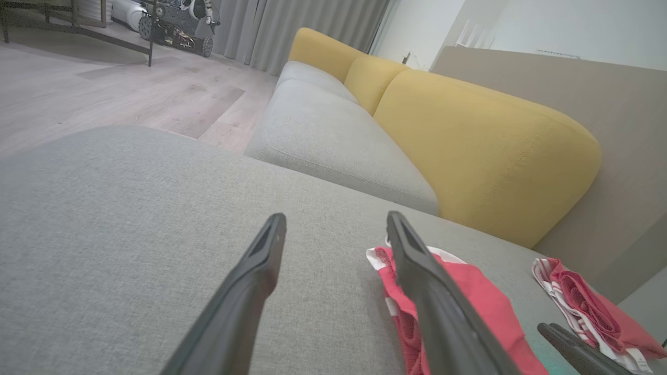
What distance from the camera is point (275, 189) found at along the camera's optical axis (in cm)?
36.9

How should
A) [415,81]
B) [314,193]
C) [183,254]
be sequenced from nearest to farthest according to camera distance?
[183,254], [314,193], [415,81]

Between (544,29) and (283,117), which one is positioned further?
(544,29)

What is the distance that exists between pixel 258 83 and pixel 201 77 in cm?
72.4

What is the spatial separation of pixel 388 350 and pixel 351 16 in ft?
12.587

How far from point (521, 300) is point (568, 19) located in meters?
1.585

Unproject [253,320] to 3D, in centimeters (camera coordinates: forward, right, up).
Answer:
(6.9, -2.2, -3.7)

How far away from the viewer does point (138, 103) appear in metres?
1.265

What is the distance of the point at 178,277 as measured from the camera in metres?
0.200

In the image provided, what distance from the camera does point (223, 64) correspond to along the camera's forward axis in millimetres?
2856

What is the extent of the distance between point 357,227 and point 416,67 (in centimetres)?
200.7

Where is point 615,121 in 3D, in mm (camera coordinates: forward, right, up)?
(697, 811, 192)

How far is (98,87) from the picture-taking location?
124.2 centimetres

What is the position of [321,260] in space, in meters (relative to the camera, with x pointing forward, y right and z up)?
(0.272, -0.012, -0.078)

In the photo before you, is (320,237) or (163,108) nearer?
(320,237)

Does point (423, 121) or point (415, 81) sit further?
point (415, 81)

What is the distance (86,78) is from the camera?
1269 mm

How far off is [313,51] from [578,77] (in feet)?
7.639

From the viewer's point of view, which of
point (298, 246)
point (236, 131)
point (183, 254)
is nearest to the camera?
point (183, 254)

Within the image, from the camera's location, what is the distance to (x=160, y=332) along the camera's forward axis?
165 mm

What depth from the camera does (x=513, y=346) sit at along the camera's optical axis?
0.216 metres

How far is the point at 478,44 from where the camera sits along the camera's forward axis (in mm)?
1707

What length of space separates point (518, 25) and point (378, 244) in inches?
74.21
